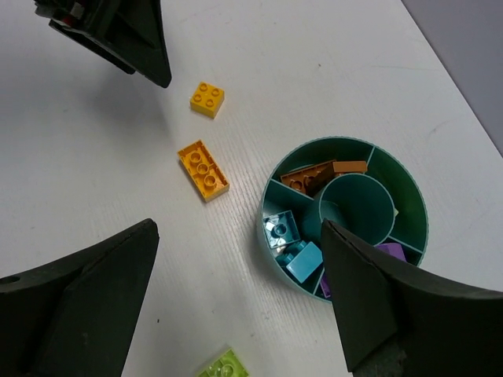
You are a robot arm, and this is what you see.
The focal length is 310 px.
I'd like the real length of the yellow brick near [210, 181], please. I need it in cm. Return JSON.
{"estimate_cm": 6.7}
To grasp the yellow brick near [210, 181], what opening width is needed in cm? Return JSON.
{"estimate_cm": 3.2}
Which has more distance from the camera: the yellow brick near [210, 181] or the lime green brick near [228, 365]? Return JSON.
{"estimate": "yellow brick"}
What distance is the central cup near [354, 200] from the camera at in cm? Return JSON.
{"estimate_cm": 29.7}
The round teal plastic divided bowl near [378, 203] is how far from the camera in cm? Return JSON.
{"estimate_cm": 26.2}
